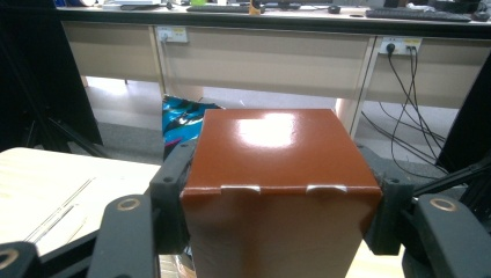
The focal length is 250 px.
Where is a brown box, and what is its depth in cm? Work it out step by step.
Position in the image: (281, 194)
Edge pixels: (182, 193), (380, 193)
Span in pixels = 380 - 182 = 198 px
Actual span ~ 5.5 cm
Depth = focal length * actual span / span in pixels = 250 * 5.5 / 198 = 6.9 cm
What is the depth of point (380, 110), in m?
1.92
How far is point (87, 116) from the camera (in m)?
1.27
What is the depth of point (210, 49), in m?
1.44
